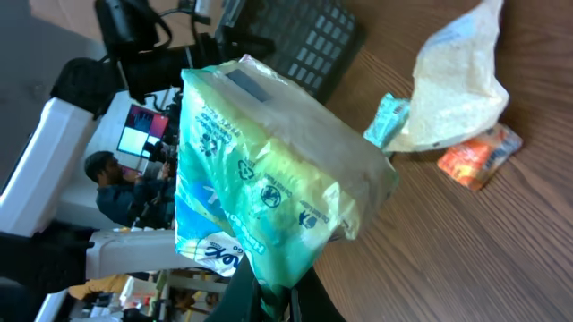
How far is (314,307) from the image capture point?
0.198ft

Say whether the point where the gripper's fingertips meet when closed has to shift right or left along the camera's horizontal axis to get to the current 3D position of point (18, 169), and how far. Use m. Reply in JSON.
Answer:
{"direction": "left", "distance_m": 0.332}

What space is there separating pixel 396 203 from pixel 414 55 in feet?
0.85

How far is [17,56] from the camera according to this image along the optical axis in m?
2.92

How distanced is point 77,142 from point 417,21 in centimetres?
56.9

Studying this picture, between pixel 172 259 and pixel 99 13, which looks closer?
pixel 99 13

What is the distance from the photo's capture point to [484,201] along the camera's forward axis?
318 mm

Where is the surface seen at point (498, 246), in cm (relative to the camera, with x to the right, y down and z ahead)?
(21.8, 8.8, 29.3)

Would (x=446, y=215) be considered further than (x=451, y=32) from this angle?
No

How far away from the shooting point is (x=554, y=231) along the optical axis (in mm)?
261

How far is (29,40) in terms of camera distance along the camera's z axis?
292.3 centimetres

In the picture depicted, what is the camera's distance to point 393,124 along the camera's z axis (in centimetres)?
43.7

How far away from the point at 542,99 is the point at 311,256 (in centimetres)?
36.6

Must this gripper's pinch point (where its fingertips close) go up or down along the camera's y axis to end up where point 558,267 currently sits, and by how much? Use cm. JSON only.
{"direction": "down", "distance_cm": 5.9}

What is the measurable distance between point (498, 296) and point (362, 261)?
0.18 metres

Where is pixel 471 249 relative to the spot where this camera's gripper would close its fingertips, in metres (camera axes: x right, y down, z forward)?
(0.204, 0.063, 0.218)

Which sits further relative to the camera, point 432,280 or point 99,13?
point 99,13

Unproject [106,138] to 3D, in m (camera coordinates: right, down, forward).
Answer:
(-1.881, -0.231, 3.068)

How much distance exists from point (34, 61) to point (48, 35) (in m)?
0.31

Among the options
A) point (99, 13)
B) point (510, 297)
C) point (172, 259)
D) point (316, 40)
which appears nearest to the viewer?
point (510, 297)

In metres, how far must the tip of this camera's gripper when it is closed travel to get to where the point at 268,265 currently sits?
0.02

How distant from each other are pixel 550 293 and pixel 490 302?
0.05m

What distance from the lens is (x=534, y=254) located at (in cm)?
26.7

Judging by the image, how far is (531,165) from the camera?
293 mm

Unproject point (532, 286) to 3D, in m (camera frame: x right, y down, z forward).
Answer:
(0.225, 0.115, 0.260)

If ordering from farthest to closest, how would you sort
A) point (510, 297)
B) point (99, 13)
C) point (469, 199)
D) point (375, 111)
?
point (375, 111) > point (99, 13) > point (469, 199) > point (510, 297)

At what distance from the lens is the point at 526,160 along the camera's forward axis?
29.7 cm
